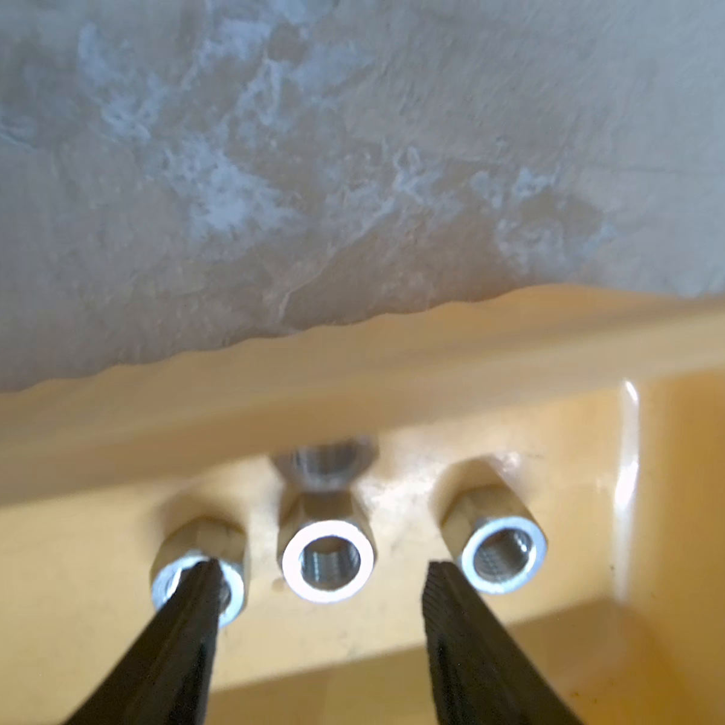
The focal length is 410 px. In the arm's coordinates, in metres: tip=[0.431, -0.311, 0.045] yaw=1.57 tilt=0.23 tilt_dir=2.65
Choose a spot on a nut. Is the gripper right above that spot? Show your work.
Nut: pixel (324, 532)
Spot straight below the gripper: (326, 543)
Gap right in the image ≈ -0.001 m
Gap up in the image ≈ 0.006 m
Image right, in the arm's axes = (cos(yaw), sin(yaw)) = (cos(1.57), sin(1.57)) = (0.001, 1.000)
Image up, in the arm's axes = (-sin(yaw), cos(yaw)) = (-1.000, 0.001)
Move = gap right * image right + gap up * image up = -0.001 * (0.001, 1.000) + 0.006 * (-1.000, 0.001) = (-0.006, -0.001) m
Goal = tip + move = (0.431, -0.311) + (-0.006, -0.001) = (0.425, -0.312) m
Length of the move = sqrt((-0.006)^2 + (-0.001)^2) = 0.006 m
Lined up (within 0.02 m)? 0.006 < 0.02, so yes
